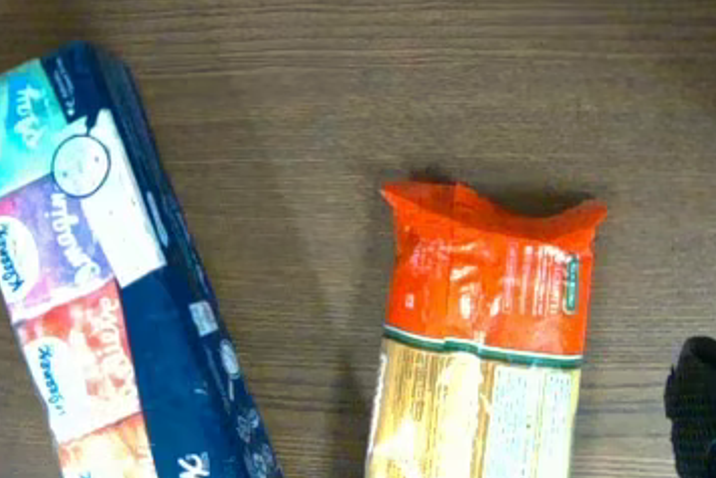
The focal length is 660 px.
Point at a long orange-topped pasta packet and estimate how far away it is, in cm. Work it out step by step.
Position in the image: (491, 293)
Edges: (384, 344), (581, 357)
Apparent span = √((581 - 384)² + (357 - 344)²) = 197 px
True span ≈ 8.1 cm
Depth = focal length · true span / apparent span = 660 · 8.1 / 197 = 27.1 cm
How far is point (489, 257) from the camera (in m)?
0.269
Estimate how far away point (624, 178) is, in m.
0.297
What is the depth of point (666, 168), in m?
0.295
